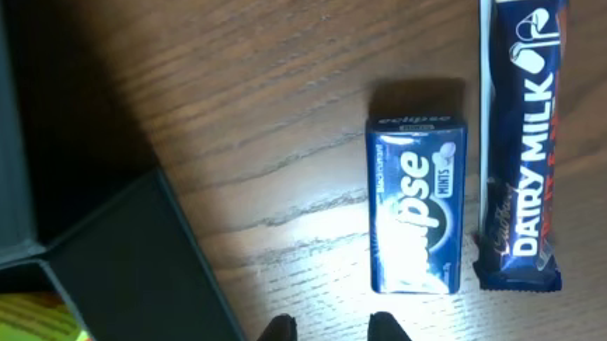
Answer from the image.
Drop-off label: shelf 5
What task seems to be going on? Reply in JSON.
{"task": "possibly picking up small packaged sweets from a wooden surface"}
distance from camera to the container at (149,260)?
19.5 cm
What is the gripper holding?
The gripper doesn't appear to be holding anything.
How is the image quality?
Slightly blurry, with some glare
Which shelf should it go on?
It should go on shelf 5.
